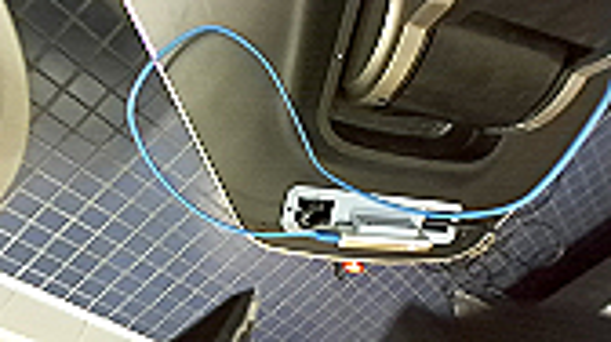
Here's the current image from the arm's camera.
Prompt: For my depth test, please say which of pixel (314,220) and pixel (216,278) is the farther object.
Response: Pixel (216,278)

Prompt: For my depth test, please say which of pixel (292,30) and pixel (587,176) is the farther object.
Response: Pixel (587,176)

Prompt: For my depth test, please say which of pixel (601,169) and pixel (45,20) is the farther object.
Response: Pixel (601,169)

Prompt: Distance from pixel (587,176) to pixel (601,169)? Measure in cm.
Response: About 4.6 centimetres

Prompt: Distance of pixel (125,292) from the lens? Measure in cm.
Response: About 72.9 centimetres

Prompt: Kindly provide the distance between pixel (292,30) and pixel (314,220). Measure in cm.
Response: About 18.9 centimetres

